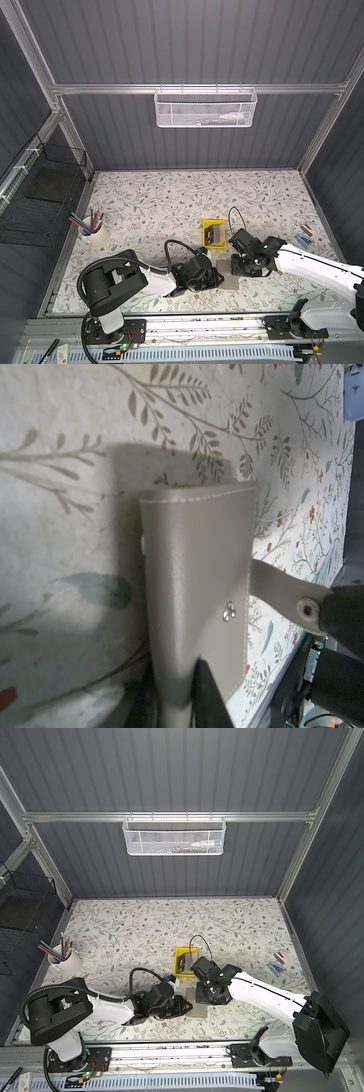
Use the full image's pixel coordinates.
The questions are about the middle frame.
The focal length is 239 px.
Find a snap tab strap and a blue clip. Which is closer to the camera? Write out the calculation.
Snap tab strap: pixel (274, 584), depth ≈ 11.3 cm
Blue clip: pixel (357, 393), depth ≈ 30.2 cm
Compare the depths: 11.3 < 30.2
Answer: snap tab strap
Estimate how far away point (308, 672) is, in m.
0.273
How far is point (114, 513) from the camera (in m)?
0.075
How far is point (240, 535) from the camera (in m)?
0.103
